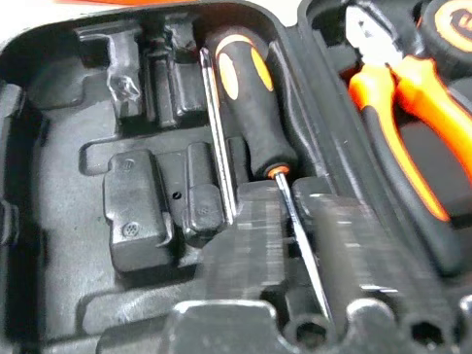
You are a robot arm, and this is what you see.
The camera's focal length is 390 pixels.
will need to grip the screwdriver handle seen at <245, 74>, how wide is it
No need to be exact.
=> 0.02 m
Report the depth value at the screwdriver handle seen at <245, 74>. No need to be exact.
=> 0.18 m
